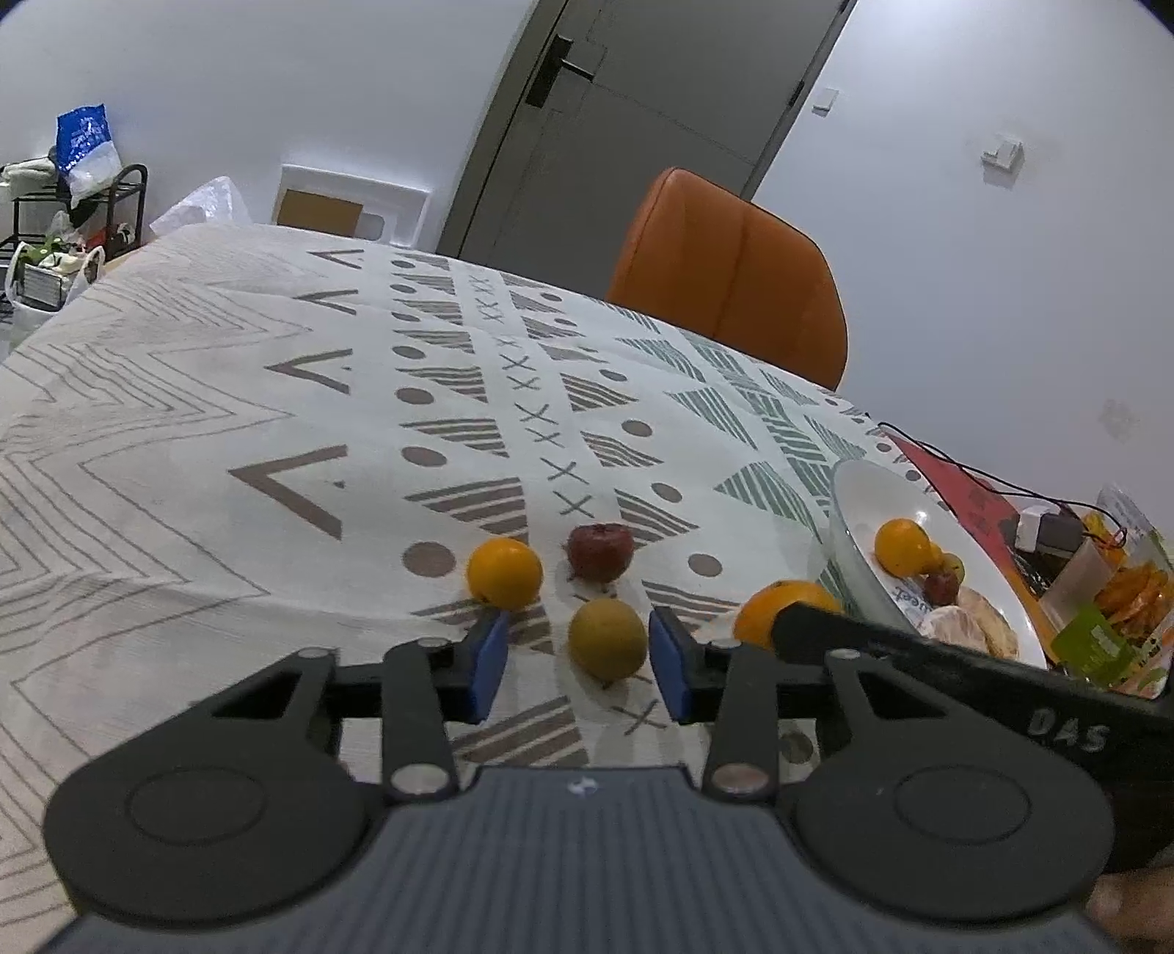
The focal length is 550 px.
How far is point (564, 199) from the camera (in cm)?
147.7
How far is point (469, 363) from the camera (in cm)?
29.0
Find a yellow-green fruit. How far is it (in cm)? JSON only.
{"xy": [607, 639], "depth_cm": 16.6}
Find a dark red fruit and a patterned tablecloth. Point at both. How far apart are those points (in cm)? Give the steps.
Dark red fruit: pixel (600, 551), depth ≈ 19.8 cm
Patterned tablecloth: pixel (221, 382), depth ≈ 19.7 cm
Offset in the image plane ≈ 17.8 cm
Depth offset = 19.8 − 19.7 = 0.1 cm
Total distance = √(offset in the image plane² + depth offset²) = √(17.8² + 0.1²) = 17.8 cm
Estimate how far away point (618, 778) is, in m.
0.06
